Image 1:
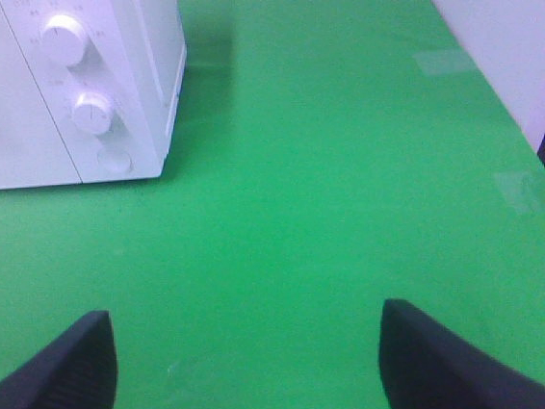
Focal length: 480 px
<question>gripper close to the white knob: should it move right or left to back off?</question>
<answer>right</answer>
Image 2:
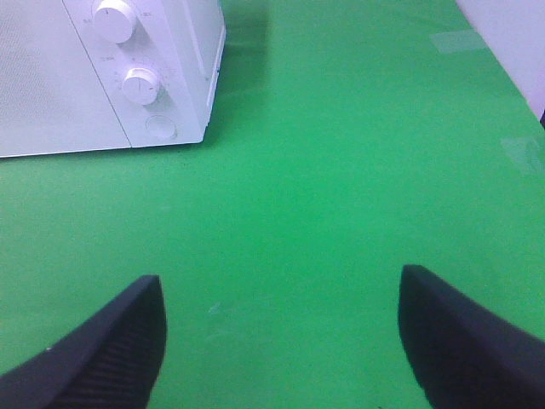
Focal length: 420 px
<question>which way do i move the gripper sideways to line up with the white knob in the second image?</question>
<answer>left</answer>
